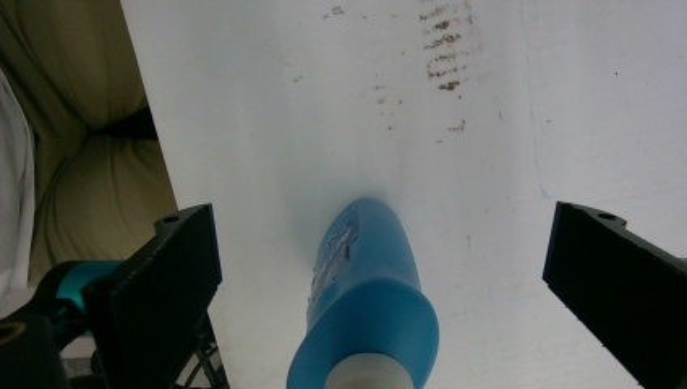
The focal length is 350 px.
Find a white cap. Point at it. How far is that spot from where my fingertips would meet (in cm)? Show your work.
Where the fingertips would meet: pixel (370, 221), depth ≈ 11.2 cm
White cap: pixel (368, 370), depth ≈ 11.9 cm
Forward = object depth - fingertip depth = 11.9 - 11.2 = 0.7 cm
Right of the fingertips ≈ 0.0 cm
Down from the fingertips ≈ 5.1 cm
Total distance = √(forward² + right² + down²) = √(0.7² + 0.0² + 5.1²) = 5.1 cm
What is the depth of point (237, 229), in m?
0.301
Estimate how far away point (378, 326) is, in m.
0.134
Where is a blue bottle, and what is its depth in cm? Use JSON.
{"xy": [368, 347], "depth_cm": 13.0}
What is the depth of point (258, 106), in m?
0.281
